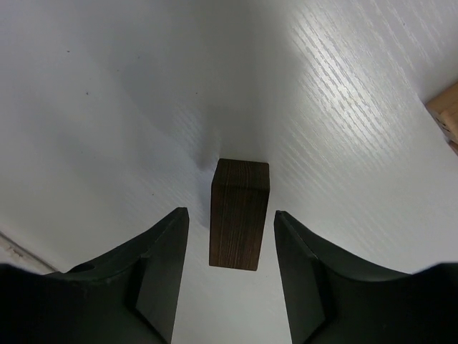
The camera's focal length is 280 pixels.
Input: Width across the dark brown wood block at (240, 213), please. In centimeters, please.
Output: 2.8 cm
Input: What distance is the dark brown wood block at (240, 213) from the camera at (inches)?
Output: 5.7 in
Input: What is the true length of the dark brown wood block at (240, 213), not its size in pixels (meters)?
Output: 0.062 m
